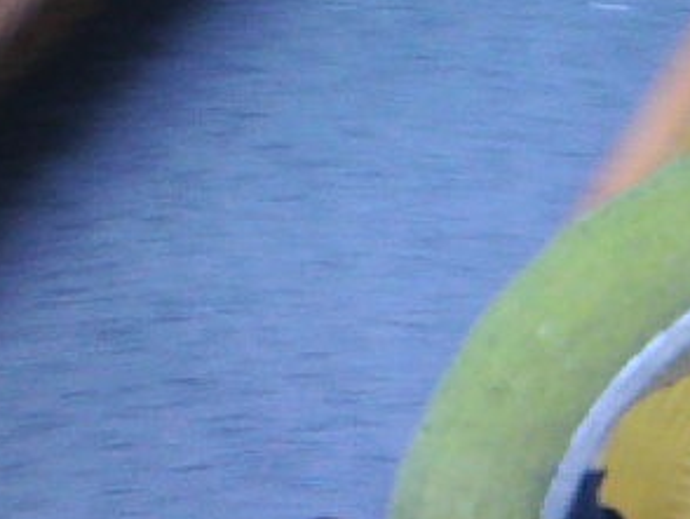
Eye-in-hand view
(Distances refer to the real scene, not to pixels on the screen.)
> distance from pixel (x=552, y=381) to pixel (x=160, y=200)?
26.3 cm
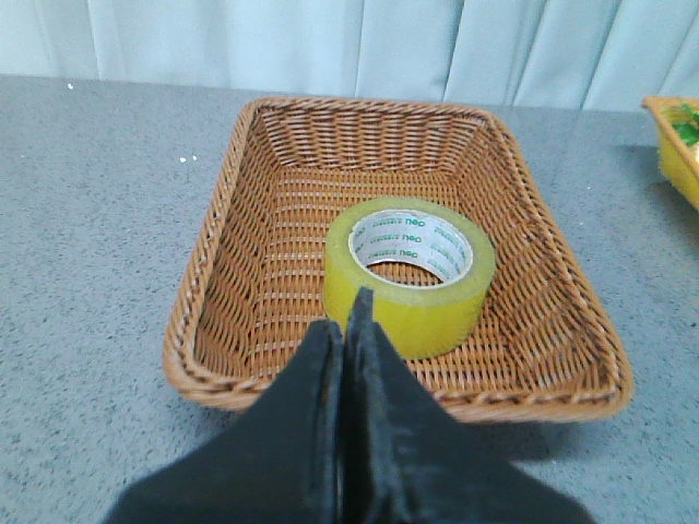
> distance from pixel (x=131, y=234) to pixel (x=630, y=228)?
44.0 cm
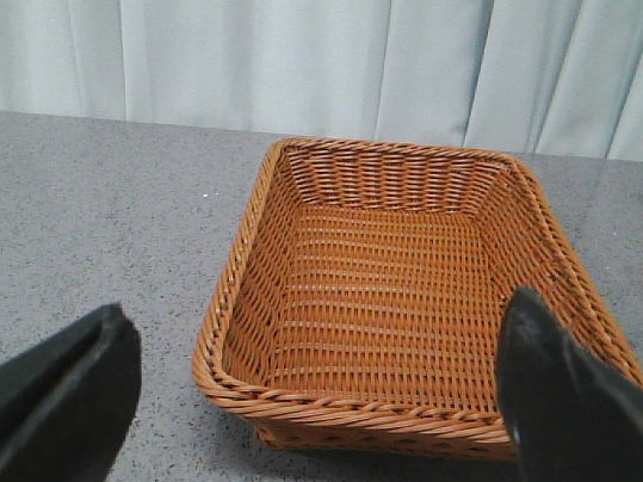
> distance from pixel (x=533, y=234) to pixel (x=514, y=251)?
2.3 cm
